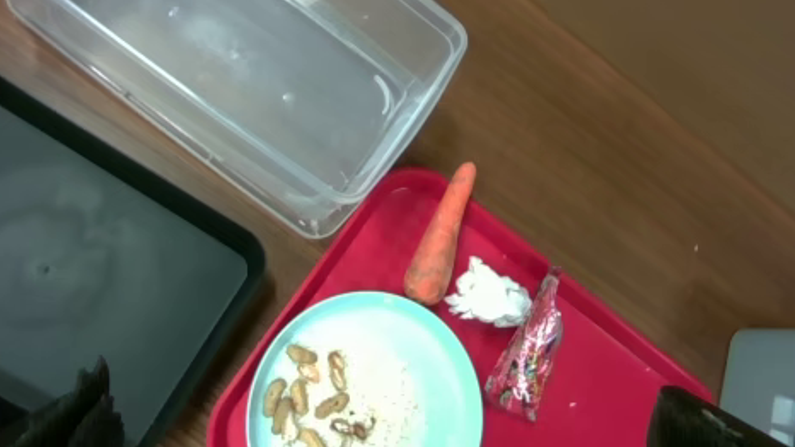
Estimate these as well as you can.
gripper tip distance to the black tray at pixel (33, 261):
38.6cm
Euclidean distance to the red snack wrapper at pixel (526, 362) from fingertips:
41.8cm
the carrot at pixel (427, 278) offset from gripper (L/R):
right 3.4cm
remaining stroke from the fingertips to the carrot at pixel (427, 278):
31.3cm
